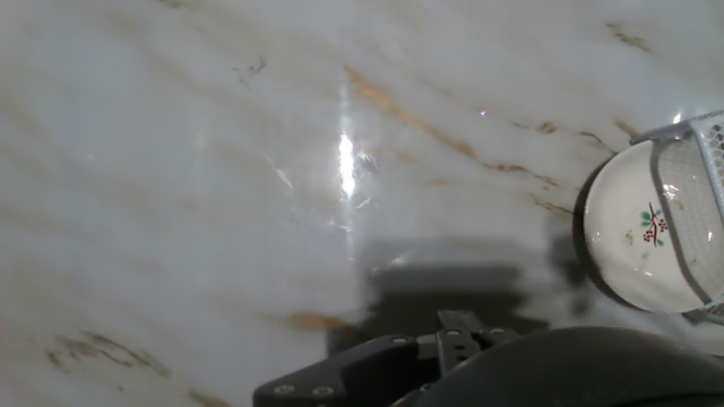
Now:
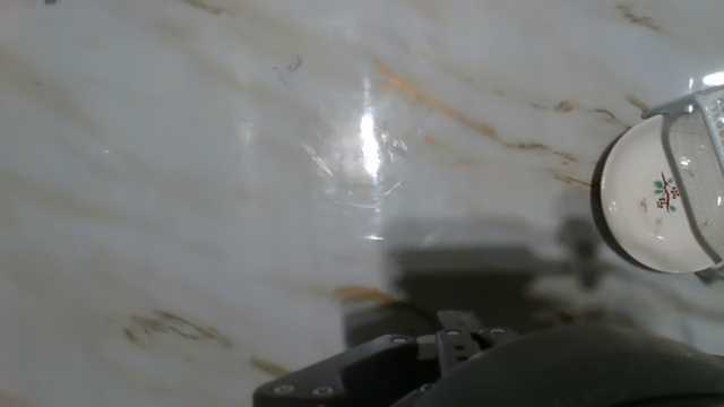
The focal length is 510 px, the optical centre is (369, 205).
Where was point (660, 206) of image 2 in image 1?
[646, 239]
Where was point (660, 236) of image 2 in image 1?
[645, 272]
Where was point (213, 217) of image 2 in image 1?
[157, 230]
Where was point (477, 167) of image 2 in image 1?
[453, 188]
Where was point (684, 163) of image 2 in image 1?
[673, 194]
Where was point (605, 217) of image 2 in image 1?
[588, 248]
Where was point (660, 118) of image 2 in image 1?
[649, 144]
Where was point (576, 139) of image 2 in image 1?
[559, 163]
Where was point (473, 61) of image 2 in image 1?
[452, 74]
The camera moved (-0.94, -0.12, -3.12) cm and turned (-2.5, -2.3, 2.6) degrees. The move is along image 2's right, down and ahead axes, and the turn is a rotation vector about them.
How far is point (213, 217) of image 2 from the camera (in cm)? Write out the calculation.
Same point in image 1: (157, 230)
Lens distortion: small
With the camera's turn undone = (157, 230) rotated by (2.5, 2.3, -2.6) degrees = (182, 216)
Parallax in x = 182 − 213 = -31 px
Pixels from centre = 182 − 369 = -187 px
Depth = (focal length × move right − pixels from centre × move ahead) / parallax = (510 × (-0.94) − (-187) × (-3.12)) / (-31) = (-479.4 − 583.44) / (-31) = -1062.84 / (-31) = 34.3 cm
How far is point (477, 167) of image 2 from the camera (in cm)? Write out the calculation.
Same point in image 1: (453, 188)
Lens distortion: small
With the camera's turn undone = (453, 188) rotated by (2.5, 2.3, -2.6) degrees = (473, 161)
Parallax in y = 161 − 167 = -6 px, too small to triangulate
Depth by eye ≈ 34.6 cm
